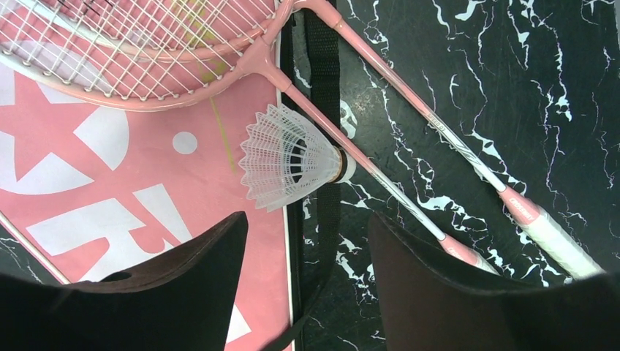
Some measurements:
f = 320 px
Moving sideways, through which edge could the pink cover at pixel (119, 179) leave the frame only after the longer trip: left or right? right
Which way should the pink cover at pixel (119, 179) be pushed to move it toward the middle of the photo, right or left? right
